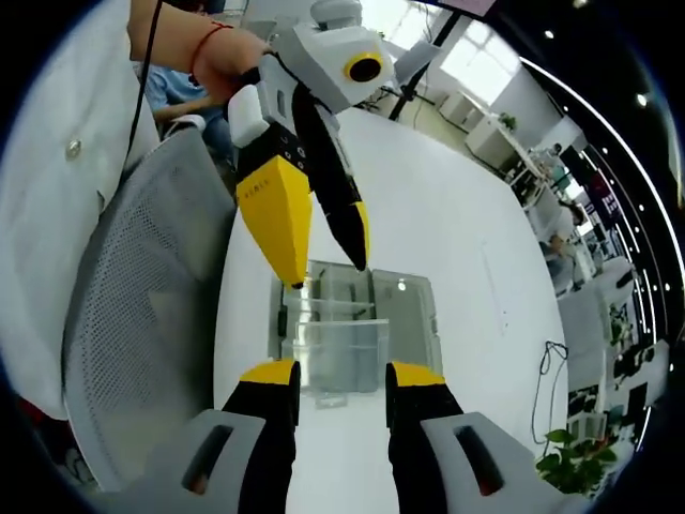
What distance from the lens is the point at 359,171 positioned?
472 mm

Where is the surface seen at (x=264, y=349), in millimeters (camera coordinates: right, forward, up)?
(-97, 255, -109)

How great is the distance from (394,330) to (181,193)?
33.1 centimetres

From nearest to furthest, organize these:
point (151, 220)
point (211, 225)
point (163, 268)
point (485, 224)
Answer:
point (151, 220), point (163, 268), point (211, 225), point (485, 224)

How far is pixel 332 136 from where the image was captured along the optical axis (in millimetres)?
156

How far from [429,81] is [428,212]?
484.6 centimetres

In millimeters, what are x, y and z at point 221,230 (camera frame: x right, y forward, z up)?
(-183, 303, 47)

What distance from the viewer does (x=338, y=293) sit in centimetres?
32.4

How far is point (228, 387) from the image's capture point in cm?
21.7

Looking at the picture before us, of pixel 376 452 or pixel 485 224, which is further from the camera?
pixel 485 224

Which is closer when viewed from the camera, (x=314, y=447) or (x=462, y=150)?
(x=314, y=447)

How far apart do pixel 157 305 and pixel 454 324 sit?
18.11 inches

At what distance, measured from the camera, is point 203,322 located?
0.832 feet

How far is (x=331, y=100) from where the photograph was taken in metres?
0.138

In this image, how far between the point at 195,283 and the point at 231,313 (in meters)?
0.064

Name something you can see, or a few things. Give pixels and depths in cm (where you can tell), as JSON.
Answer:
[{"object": "clear divider", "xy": [339, 345]}, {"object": "grey mesh chair", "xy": [139, 289]}, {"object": "box", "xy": [358, 296], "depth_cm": 32.4}]

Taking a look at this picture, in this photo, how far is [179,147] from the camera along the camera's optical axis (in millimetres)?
183

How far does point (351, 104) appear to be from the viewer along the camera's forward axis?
0.147m
